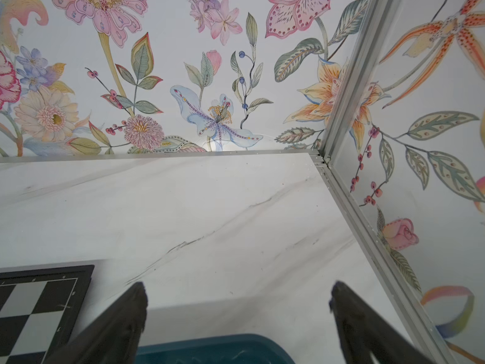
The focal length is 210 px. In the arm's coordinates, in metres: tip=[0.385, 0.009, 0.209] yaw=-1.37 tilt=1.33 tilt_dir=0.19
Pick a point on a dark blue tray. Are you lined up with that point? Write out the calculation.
Dark blue tray: pixel (237, 352)
Going straight down, the gripper lands: below the image
Gap right in the image ≈ 0.007 m
Gap up in the image ≈ 0.011 m
Image right, in the arm's axes = (cos(yaw), sin(yaw)) = (cos(-1.37), sin(-1.37)) = (0.199, -0.980)
Image up, in the arm's axes = (-sin(yaw), cos(yaw)) = (0.980, 0.199)
Move = gap right × image right + gap up × image up = 0.007 × (0.199, -0.980) + 0.011 × (0.980, 0.199) = (0.012, -0.005) m
New position = tip + move = (0.385, 0.009) + (0.012, -0.005) = (0.397, 0.004) m
Distance to move = √(0.012² + (-0.005)²) = 0.013 m
Lined up (within 0.02 m)? 0.013 < 0.02, so yes
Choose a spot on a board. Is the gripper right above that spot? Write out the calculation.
Board: pixel (20, 307)
Going straight down, the gripper lands: below the image
Gap right in the image ≈ -0.246 m
Gap up in the image ≈ 0.054 m
Image right, in the arm's axes = (cos(yaw), sin(yaw)) = (cos(-1.37), sin(-1.37)) = (0.199, -0.980)
Image up, in the arm's axes = (-sin(yaw), cos(yaw)) = (0.980, 0.199)
Move = gap right × image right + gap up × image up = -0.246 × (0.199, -0.980) + 0.054 × (0.980, 0.199) = (0.004, 0.252) m
New position = tip + move = (0.385, 0.009) + (0.004, 0.252) = (0.389, 0.261) m
Distance to move = √(0.004² + 0.252²) = 0.252 m
Lined up (within 0.02 m)? 0.252 ≥ 0.02, so no
